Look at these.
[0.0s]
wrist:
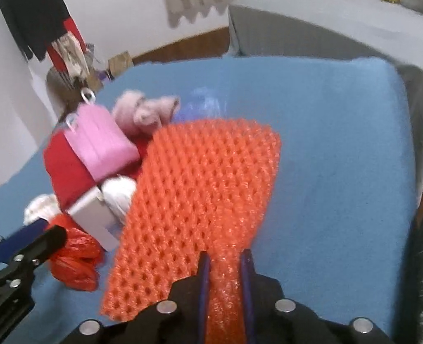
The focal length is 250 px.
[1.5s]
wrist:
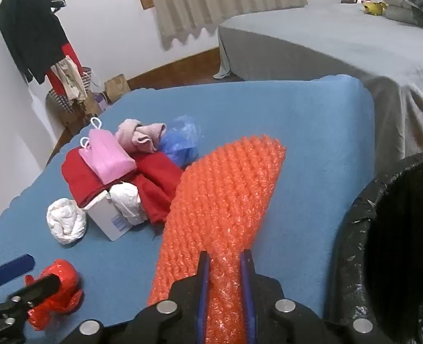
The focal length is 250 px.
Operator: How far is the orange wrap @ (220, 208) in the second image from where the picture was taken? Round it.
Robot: 14 cm
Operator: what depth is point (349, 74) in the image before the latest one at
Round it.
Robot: 32 cm
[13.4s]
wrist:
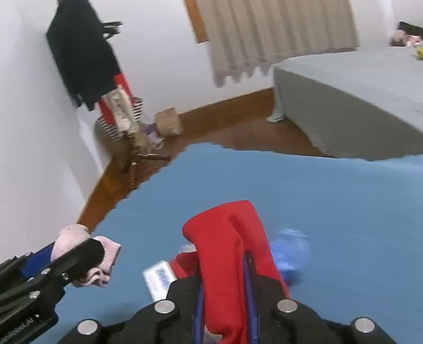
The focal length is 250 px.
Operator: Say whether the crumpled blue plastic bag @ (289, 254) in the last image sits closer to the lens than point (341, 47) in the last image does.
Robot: yes
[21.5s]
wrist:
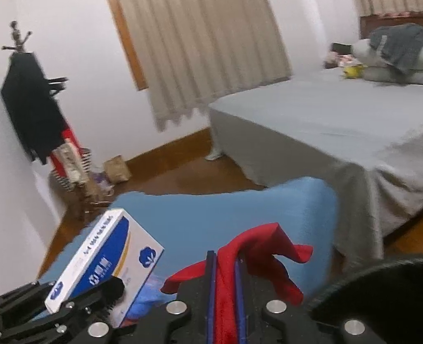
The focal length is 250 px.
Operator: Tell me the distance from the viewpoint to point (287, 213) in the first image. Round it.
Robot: 18 cm
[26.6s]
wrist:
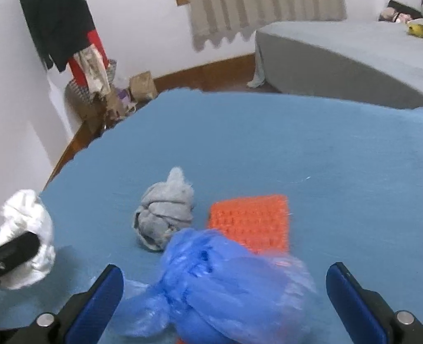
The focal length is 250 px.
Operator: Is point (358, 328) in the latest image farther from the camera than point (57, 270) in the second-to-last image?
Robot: no
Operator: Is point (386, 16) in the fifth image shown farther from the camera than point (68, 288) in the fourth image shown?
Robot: yes
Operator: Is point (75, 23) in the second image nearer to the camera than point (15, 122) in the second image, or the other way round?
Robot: point (15, 122) in the second image
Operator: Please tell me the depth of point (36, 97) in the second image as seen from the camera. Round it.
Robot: 150 cm
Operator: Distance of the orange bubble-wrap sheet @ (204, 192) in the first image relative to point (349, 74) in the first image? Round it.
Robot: 31 cm
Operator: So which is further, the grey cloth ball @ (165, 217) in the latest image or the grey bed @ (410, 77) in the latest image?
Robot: the grey bed
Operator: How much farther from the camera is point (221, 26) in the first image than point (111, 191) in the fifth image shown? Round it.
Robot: 193 cm
